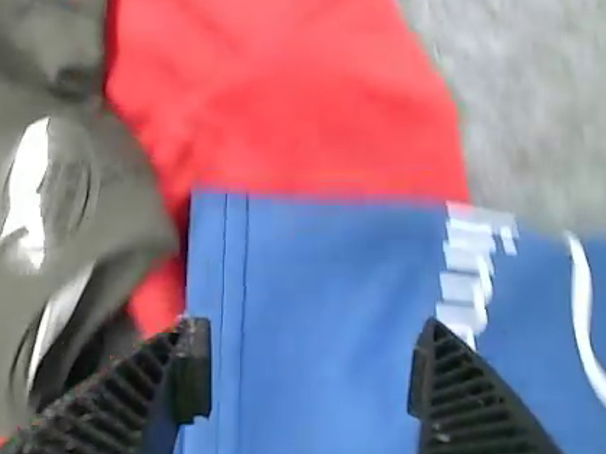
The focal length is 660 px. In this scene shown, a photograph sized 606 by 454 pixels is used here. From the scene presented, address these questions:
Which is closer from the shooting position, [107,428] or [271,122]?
[107,428]

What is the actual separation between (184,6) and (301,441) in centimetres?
13.6

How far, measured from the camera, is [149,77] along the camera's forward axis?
19.9 centimetres

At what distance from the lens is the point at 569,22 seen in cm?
20.9

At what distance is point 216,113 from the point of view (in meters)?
0.20

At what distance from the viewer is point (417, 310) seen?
205 mm

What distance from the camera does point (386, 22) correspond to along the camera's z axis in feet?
0.67

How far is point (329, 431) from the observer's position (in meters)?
0.20

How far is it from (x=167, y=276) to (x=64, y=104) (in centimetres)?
5.8

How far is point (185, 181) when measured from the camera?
20.1 cm

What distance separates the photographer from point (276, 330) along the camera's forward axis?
0.20 metres

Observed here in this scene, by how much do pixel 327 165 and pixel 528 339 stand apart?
0.261 ft

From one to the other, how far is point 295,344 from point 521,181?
0.281 feet

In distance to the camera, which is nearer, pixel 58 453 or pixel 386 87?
pixel 58 453

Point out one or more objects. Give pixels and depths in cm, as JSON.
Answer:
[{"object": "red shirt", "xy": [276, 60], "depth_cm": 20.0}]

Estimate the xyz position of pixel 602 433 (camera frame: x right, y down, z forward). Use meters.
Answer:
(0.091, 0.063, 0.214)

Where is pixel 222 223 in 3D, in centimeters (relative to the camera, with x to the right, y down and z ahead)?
(-2.4, -0.1, 19.4)

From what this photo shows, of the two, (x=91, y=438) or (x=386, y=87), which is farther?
(x=386, y=87)
